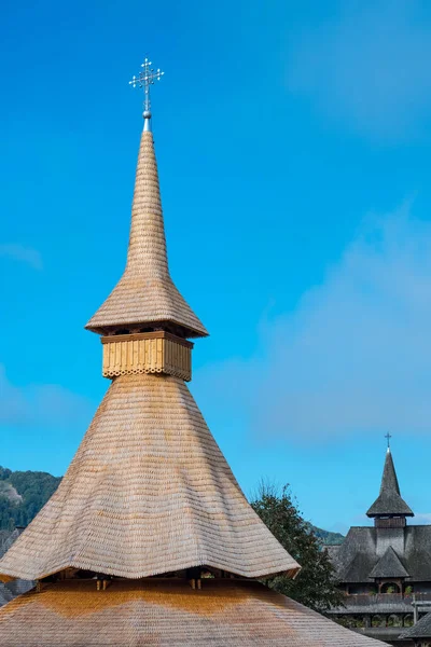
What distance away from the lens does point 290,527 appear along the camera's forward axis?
5003 cm

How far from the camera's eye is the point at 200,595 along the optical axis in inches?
1030

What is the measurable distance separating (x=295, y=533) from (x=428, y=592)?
99.7 ft

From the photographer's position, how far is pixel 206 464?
93.1ft

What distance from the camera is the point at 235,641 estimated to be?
24.9 metres

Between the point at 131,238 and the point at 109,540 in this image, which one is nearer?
the point at 109,540

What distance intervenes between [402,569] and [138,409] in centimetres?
5293

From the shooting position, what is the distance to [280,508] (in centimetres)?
5028

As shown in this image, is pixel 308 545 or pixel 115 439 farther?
pixel 308 545

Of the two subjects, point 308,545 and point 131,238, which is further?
point 308,545

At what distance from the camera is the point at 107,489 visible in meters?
27.2

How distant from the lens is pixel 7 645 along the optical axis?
25.0 meters

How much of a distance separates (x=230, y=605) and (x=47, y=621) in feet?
13.6

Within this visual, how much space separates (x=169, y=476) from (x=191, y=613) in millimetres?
3585

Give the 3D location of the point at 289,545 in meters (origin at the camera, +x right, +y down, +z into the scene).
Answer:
(3.16, 9.49, 48.94)

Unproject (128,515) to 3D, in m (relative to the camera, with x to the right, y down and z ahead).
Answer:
(-2.03, 4.49, 26.66)

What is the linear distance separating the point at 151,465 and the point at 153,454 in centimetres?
33

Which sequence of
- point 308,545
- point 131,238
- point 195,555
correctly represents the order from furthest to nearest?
point 308,545 > point 131,238 > point 195,555

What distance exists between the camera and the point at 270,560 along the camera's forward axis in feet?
90.6

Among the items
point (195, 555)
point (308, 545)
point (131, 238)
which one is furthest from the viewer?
point (308, 545)

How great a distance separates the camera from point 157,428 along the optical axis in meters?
28.6

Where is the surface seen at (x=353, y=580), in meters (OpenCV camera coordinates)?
(9.48, 17.60, 78.19)

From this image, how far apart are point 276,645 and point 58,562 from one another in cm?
521
